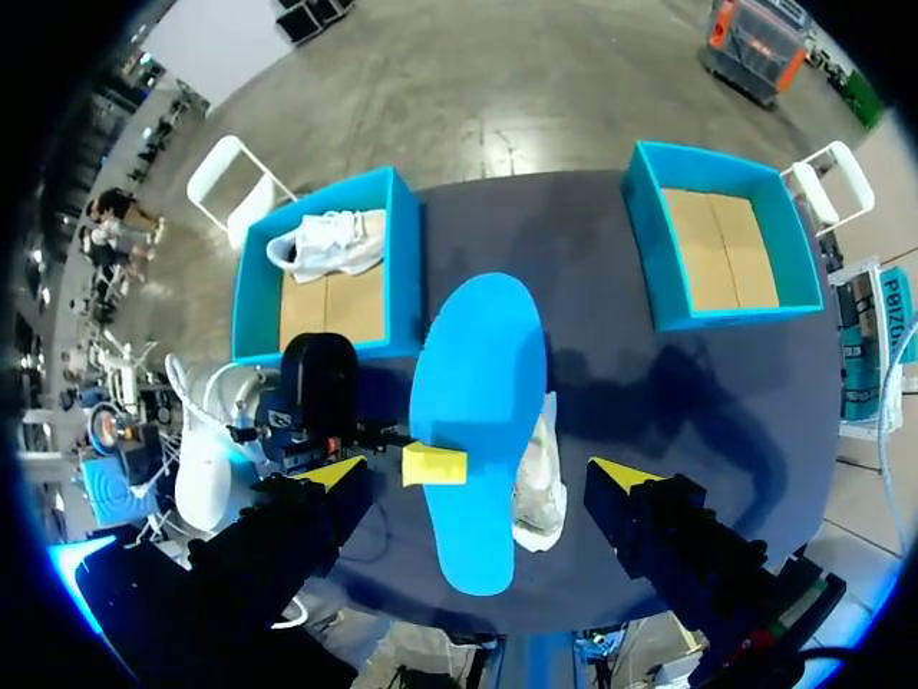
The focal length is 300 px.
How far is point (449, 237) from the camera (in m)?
0.535
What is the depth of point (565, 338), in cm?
48.9
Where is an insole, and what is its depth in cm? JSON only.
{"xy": [482, 388], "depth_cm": 19.1}
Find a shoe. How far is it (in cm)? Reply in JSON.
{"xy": [542, 487], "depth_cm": 39.1}
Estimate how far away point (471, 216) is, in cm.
53.1
